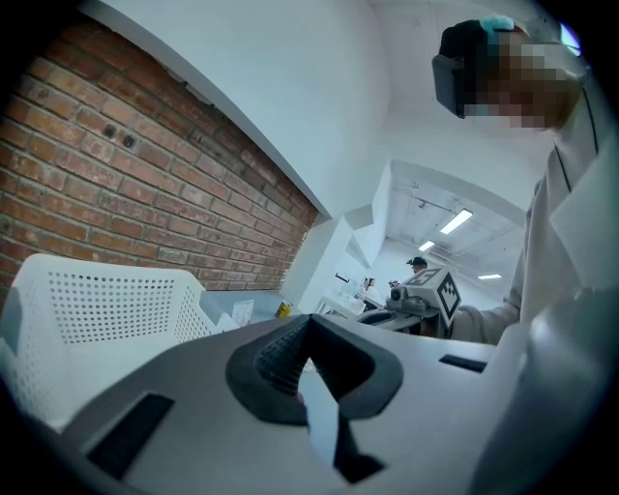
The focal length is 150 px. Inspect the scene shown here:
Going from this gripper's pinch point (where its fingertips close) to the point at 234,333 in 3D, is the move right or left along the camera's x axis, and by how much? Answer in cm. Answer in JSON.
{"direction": "left", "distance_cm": 4.9}

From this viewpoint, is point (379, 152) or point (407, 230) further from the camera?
point (407, 230)

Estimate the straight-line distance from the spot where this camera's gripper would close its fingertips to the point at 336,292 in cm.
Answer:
174.4

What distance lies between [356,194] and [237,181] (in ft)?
2.577

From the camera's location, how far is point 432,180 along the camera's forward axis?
95.5 cm

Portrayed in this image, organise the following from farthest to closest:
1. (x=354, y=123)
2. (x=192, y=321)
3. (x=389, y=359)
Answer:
(x=354, y=123) > (x=192, y=321) > (x=389, y=359)

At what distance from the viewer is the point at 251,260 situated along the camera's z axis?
0.750 metres

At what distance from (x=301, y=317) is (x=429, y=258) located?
22.419 ft

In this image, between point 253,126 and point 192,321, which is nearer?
point 192,321

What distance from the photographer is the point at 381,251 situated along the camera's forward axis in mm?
5613

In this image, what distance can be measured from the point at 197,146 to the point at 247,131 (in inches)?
6.68

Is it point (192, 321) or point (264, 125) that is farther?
point (264, 125)

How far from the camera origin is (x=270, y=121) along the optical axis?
380 mm

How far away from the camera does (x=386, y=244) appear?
220.36 inches

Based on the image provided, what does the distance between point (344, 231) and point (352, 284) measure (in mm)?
983

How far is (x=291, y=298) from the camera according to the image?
1.034 metres

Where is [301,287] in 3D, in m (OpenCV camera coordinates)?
(-0.059, 0.302, 1.021)

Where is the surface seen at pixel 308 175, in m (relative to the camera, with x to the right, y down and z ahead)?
(-0.007, -0.326, 0.639)

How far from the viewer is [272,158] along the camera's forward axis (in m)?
0.531

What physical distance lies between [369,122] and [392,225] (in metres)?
4.453

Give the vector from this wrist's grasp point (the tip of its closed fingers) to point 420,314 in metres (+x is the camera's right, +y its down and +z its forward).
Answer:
(0.140, 0.039, 0.047)

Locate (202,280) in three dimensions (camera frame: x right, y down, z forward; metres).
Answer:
(-0.466, 0.154, 0.546)

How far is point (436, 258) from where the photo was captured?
469.6cm

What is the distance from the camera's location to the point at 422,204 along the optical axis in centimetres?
271.5

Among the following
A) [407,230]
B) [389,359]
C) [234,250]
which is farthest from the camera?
[407,230]

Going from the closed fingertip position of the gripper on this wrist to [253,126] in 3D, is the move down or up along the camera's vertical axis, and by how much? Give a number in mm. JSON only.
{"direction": "up", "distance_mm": 419}

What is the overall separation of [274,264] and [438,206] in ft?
11.334
